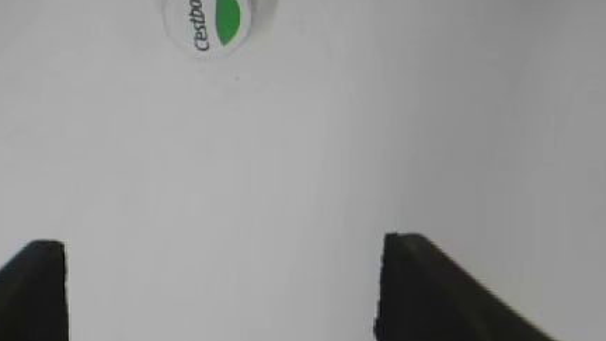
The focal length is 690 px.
### Robot, how far are your fingertips from the white cap? Roughly is fine.
roughly 13 centimeters

